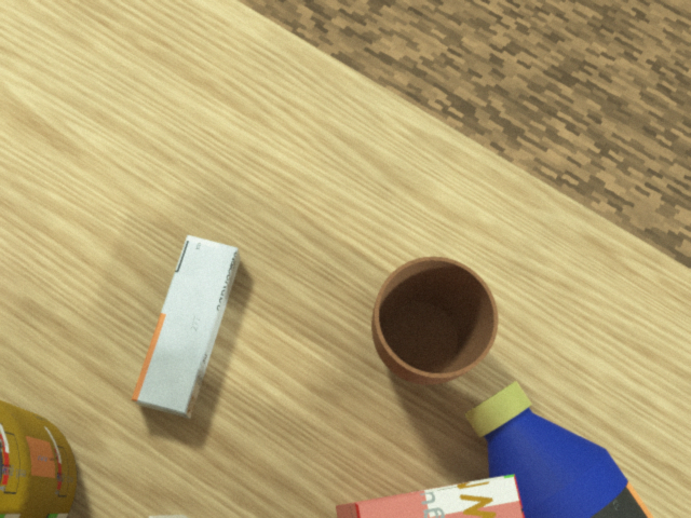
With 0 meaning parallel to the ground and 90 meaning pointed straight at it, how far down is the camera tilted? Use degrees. 72
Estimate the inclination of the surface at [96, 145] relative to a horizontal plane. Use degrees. 0
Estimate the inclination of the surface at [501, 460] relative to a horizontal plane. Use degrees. 61
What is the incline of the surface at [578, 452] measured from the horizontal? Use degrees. 42
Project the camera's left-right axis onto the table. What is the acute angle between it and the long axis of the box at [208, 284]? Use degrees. 76
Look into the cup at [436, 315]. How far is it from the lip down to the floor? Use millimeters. 51
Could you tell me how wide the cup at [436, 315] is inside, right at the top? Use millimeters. 54
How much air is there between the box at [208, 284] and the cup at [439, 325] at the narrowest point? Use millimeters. 77
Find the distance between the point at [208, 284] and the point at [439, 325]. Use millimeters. 123
